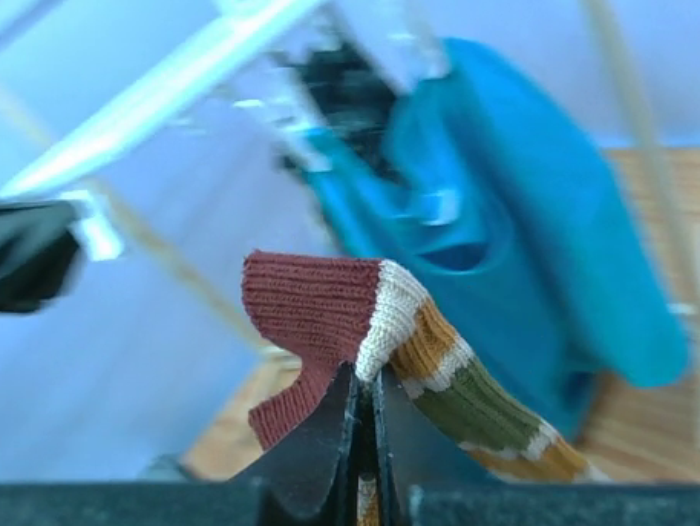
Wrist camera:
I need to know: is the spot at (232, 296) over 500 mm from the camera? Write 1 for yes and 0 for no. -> 1
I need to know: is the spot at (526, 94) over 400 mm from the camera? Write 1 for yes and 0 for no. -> 0
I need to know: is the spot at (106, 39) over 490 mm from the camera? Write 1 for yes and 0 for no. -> 1
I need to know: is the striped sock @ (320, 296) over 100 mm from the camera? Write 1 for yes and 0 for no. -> 1
